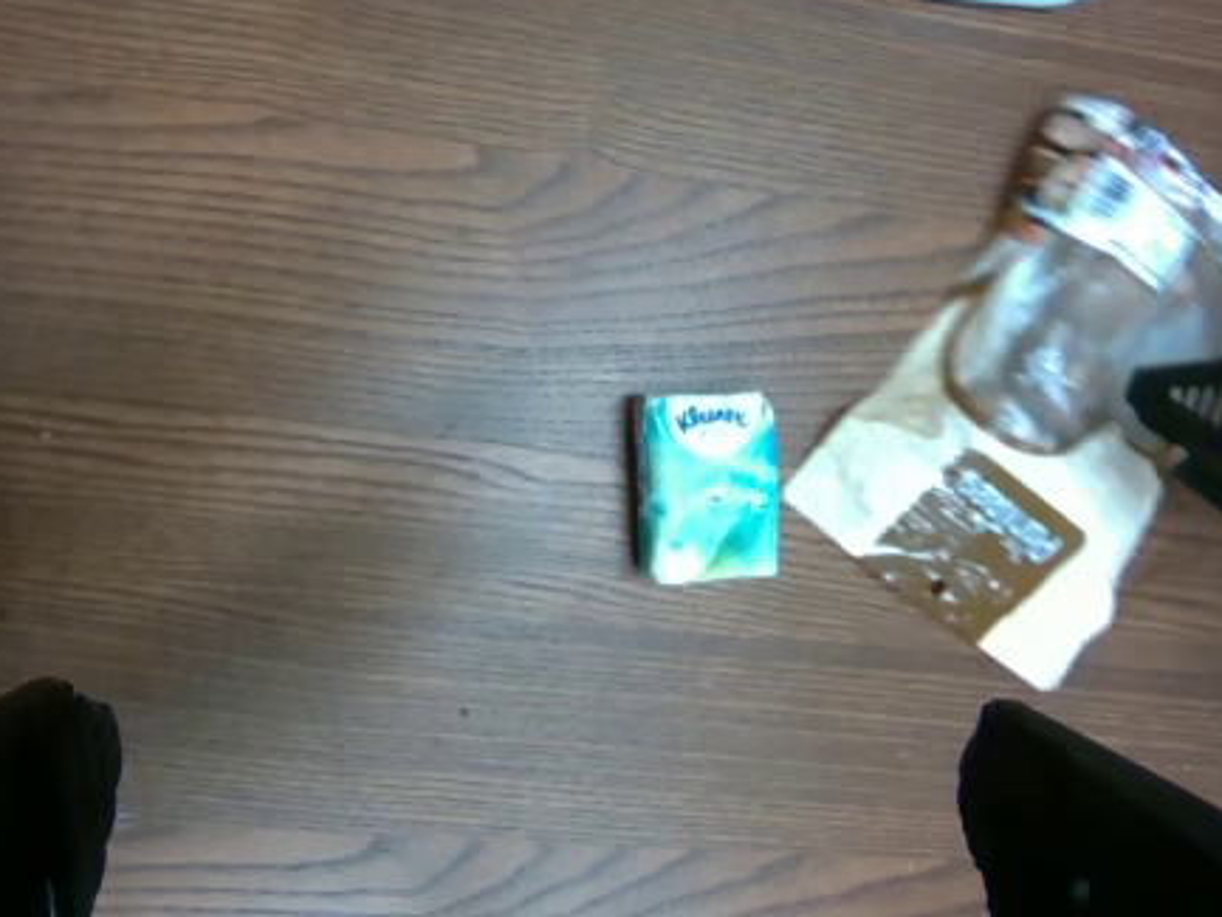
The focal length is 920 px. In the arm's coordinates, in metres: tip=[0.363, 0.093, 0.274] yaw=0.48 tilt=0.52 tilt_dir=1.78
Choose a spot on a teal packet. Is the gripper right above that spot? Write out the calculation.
Teal packet: at (709, 469)
Where the gripper would land: (420, 524)
Offset right in the picture ~ 0.110 m
Offset up in the picture ~ 0.024 m
Picture right, in the arm's axes = (cos(yaw), sin(yaw)) = (cos(0.48), sin(0.48)) = (0.887, 0.462)
Picture up, in the arm's axes = (-sin(yaw), cos(yaw)) = (-0.462, 0.887)
Move = offset right * picture right + offset up * picture up = 0.110 * (0.887, 0.462) + 0.024 * (-0.462, 0.887) = (0.086, 0.072) m
Target = tip + move = (0.363, 0.093) + (0.086, 0.072) = (0.449, 0.165) m
Length of the move = sqrt(0.086**2 + 0.072**2) = 0.112 m
Lined up (within 0.02 m)? 0.112 >= 0.02, so no
